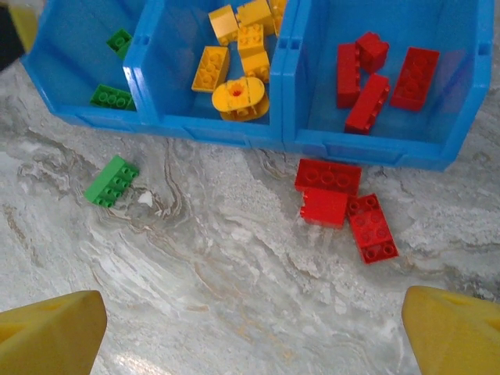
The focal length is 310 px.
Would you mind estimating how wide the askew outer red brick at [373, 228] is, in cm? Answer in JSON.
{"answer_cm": 3.4}
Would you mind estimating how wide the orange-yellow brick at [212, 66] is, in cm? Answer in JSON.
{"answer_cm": 3.8}
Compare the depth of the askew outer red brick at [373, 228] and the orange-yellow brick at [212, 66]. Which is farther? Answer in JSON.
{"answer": "orange-yellow brick"}
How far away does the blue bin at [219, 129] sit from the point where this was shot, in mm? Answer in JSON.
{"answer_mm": 323}
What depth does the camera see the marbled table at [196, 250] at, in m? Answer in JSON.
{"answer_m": 0.349}
